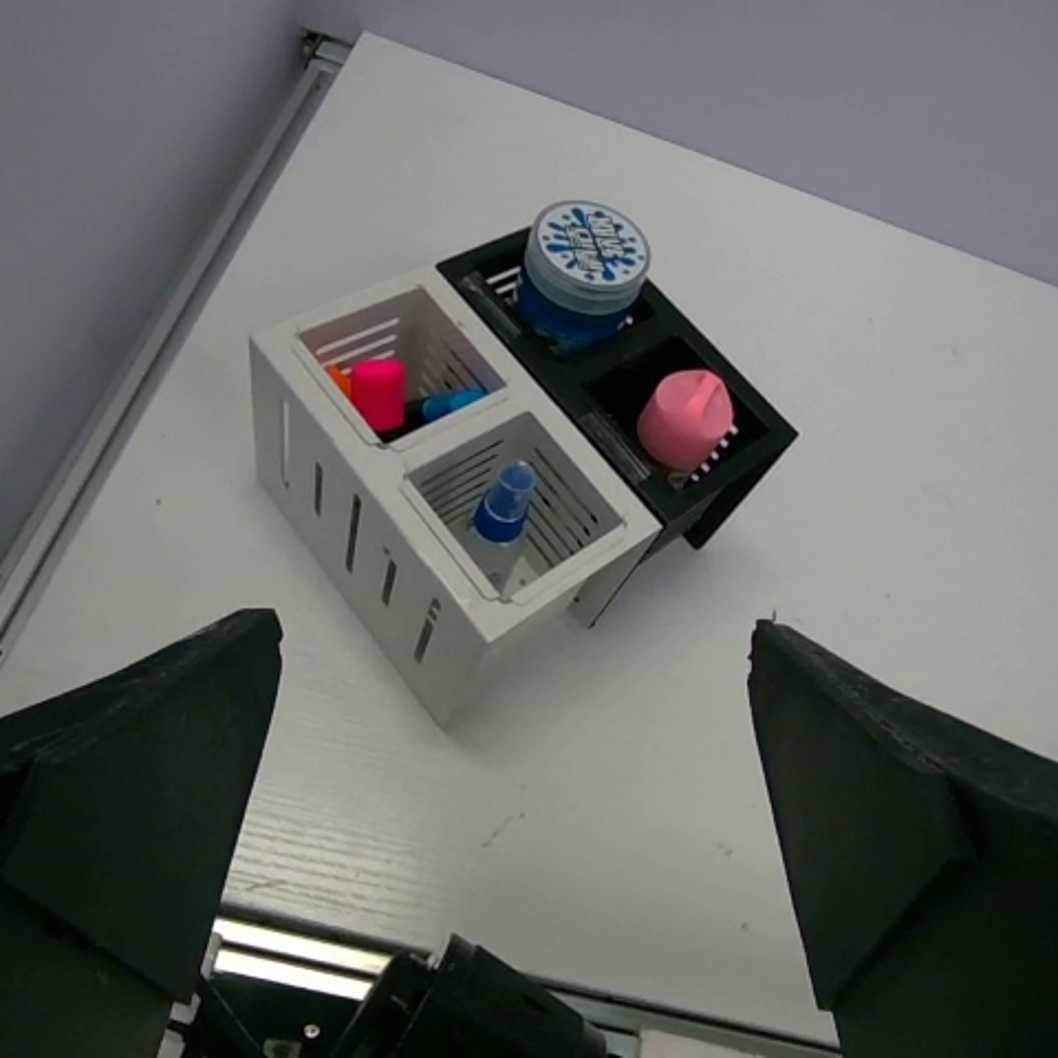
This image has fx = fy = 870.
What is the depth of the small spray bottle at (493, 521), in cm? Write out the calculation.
True size: about 2.4 cm
Opposite edges: (474, 515), (524, 532)
Size in pixels = sqrt((524 - 474)^2 + (532 - 515)^2) = 53 px
Depth = focal length * true size / size in pixels = 870 * 2.4 / 53 = 39.4 cm
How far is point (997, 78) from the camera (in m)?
0.682
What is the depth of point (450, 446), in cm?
40.2
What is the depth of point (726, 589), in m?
0.561
